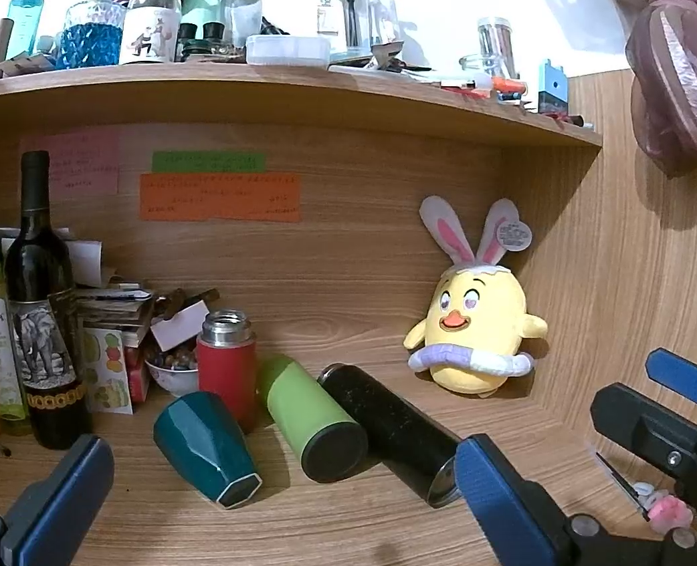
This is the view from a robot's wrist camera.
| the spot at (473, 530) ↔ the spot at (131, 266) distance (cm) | 50.4 |
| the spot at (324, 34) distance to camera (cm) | 46.8 |
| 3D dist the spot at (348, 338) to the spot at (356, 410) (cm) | 22.5 |
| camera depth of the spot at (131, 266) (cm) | 49.1 |
